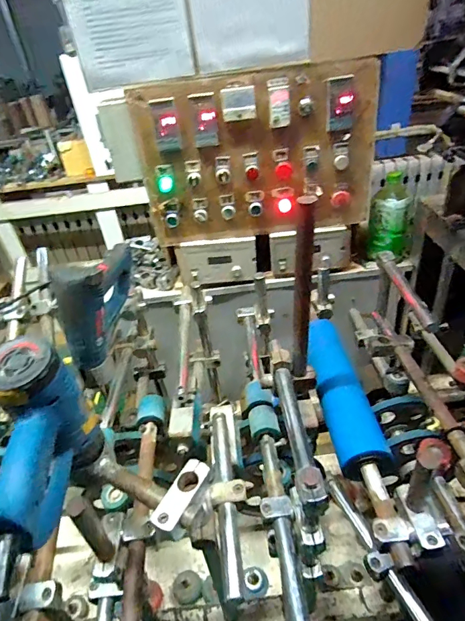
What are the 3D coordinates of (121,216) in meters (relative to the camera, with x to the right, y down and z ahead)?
(-0.604, -0.509, 2.172)

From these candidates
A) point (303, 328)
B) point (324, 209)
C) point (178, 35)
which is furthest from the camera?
point (324, 209)

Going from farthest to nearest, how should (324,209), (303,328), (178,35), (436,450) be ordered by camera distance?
(324,209), (178,35), (436,450), (303,328)

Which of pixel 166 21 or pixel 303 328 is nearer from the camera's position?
pixel 303 328

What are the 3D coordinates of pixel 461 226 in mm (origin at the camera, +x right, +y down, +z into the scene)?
(431, -158, 749)

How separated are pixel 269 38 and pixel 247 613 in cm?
103.3

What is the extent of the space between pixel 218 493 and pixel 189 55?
2.437 ft

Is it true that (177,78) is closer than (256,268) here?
Yes

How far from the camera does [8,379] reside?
0.372 metres

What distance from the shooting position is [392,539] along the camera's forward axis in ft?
1.610

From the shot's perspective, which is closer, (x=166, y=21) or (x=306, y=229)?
(x=166, y=21)

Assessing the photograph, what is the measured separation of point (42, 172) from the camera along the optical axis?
6.606ft

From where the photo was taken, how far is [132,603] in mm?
492

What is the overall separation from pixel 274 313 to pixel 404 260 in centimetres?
35.5

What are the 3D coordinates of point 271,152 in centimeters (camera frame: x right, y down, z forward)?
(8.0, -32.9, 83.2)

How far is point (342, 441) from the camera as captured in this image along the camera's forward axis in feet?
1.999

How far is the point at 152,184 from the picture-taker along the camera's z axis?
86.6 cm

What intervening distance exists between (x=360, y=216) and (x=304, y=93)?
11.60 inches

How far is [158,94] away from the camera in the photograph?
0.776 metres

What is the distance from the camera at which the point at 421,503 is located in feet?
1.677

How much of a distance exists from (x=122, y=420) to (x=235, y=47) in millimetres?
751

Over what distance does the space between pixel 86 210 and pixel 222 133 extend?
1.516 meters

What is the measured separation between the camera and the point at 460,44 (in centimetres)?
75.9
